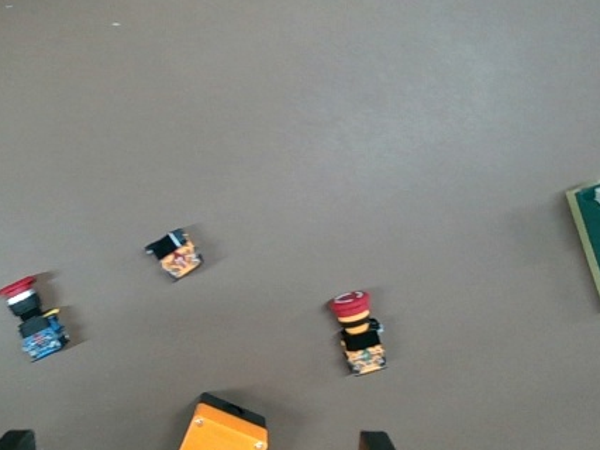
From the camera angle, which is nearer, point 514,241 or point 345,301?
point 345,301

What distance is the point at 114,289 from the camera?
1.717 feet

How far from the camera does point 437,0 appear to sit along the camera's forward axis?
53.6 cm

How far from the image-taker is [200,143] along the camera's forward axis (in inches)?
20.66

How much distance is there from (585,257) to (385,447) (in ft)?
1.608

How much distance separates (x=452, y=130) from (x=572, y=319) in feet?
0.722

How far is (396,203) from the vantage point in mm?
541

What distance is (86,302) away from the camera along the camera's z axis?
0.522 metres

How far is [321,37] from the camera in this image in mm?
530

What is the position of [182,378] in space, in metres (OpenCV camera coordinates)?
(-0.119, 0.155, 0.532)

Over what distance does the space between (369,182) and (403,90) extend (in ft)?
0.298

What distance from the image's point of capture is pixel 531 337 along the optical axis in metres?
0.555

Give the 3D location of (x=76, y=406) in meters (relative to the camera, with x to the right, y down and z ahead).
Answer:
(-0.228, 0.185, 0.525)

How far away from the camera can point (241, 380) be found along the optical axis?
53.6cm

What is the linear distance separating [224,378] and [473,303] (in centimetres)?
25.7

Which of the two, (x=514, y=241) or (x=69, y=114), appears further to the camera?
(x=514, y=241)

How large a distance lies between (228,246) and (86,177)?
0.154 metres

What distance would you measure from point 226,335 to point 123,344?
0.342 feet

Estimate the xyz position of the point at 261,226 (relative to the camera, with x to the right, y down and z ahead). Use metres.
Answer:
(-0.039, 0.002, 0.532)

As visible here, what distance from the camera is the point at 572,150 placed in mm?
551
